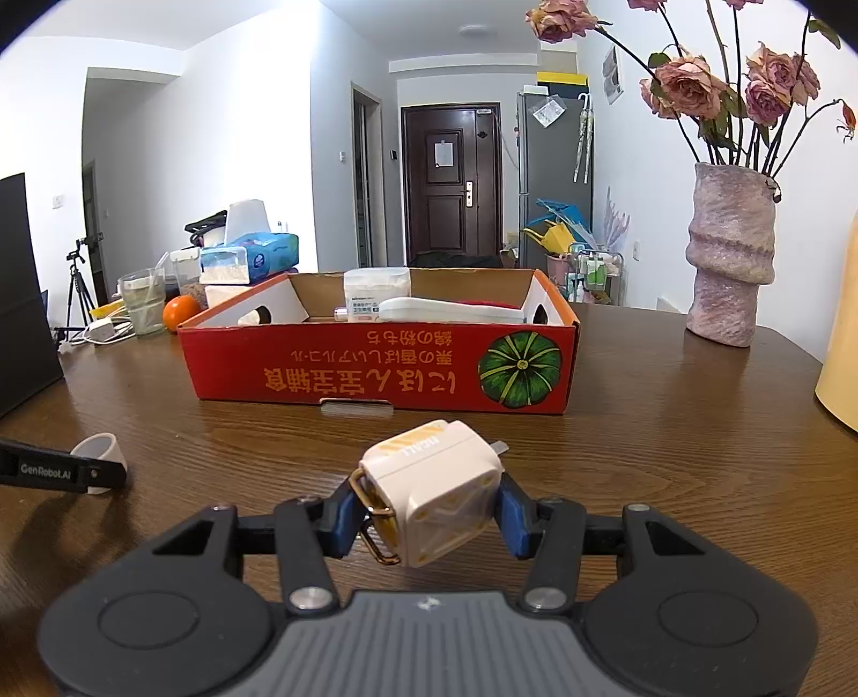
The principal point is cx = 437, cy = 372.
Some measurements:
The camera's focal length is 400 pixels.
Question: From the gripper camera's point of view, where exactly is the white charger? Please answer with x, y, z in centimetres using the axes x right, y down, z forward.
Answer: 0.0, 2.9, 11.0

